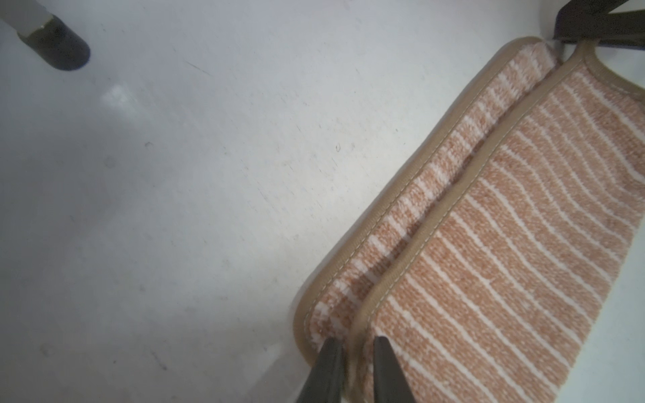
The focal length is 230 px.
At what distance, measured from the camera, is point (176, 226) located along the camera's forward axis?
0.328 ft

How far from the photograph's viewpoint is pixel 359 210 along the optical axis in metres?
0.118

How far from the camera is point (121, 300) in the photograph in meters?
0.092

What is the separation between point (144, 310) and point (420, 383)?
124 millimetres

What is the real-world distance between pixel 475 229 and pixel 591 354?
0.109m

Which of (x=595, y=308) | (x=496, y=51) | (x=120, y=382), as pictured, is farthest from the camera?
(x=496, y=51)

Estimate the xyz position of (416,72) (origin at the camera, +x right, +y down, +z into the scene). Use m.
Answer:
(0.053, -0.076, 0.137)

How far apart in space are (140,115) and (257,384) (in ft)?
0.409

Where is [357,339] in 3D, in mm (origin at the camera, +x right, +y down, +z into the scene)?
(12, 54, 98)

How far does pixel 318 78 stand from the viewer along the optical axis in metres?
0.124

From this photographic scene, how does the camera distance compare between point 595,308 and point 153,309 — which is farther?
point 595,308

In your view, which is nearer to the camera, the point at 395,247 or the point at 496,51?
the point at 395,247

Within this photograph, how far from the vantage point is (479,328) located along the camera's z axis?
11.6cm

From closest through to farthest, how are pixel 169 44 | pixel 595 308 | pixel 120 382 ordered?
pixel 120 382
pixel 169 44
pixel 595 308

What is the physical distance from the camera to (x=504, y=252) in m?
0.125

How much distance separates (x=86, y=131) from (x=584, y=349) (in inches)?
11.14

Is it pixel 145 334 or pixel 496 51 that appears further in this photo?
pixel 496 51

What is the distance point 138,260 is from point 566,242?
0.228 metres

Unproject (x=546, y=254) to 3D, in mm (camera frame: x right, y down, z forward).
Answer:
(127, 27, 132)

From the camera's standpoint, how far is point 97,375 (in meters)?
0.087

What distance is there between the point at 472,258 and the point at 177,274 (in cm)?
14.3

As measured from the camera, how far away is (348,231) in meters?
0.115

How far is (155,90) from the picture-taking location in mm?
106
